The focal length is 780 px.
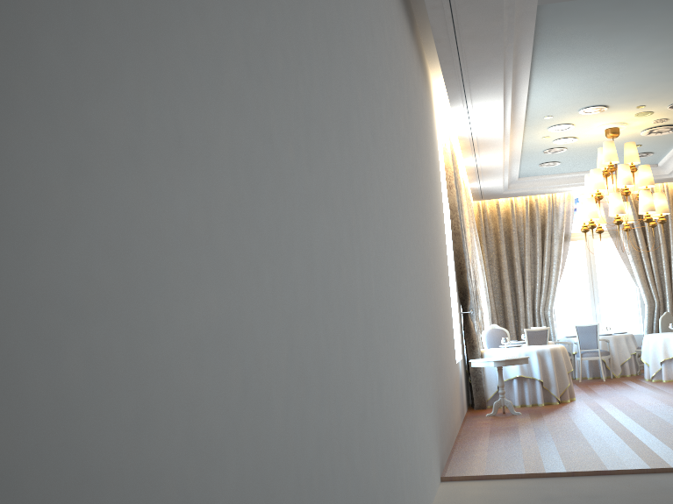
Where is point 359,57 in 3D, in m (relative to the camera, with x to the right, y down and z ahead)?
(0.12, -1.05, 4.16)

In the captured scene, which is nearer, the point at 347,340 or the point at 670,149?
the point at 347,340

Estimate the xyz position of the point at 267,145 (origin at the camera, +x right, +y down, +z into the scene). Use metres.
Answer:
(-0.20, -0.31, 2.27)

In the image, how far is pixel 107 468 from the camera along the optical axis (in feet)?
4.08

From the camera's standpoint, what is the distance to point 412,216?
6.19 meters

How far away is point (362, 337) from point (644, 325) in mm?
14766

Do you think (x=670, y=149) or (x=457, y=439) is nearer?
(x=457, y=439)

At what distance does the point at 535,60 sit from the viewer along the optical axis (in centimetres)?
913

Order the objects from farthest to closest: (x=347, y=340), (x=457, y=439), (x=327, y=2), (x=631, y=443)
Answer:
(x=457, y=439) > (x=631, y=443) > (x=327, y=2) > (x=347, y=340)

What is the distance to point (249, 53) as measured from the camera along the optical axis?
7.15ft

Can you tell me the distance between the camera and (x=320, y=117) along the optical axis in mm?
3046

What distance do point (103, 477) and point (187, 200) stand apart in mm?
624

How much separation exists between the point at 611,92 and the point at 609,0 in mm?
3357

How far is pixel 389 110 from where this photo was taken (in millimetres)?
5260

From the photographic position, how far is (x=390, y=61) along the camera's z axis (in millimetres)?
5570

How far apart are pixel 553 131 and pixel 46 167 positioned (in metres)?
12.2

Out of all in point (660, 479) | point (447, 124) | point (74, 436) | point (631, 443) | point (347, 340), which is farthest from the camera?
point (447, 124)

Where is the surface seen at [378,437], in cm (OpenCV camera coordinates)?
(20, 88, 372)

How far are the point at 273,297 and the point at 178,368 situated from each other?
0.69 meters

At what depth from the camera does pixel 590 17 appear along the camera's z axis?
26.0 ft

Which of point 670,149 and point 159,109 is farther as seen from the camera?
point 670,149

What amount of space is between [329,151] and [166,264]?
1720 mm

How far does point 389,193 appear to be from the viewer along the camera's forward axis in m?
4.88
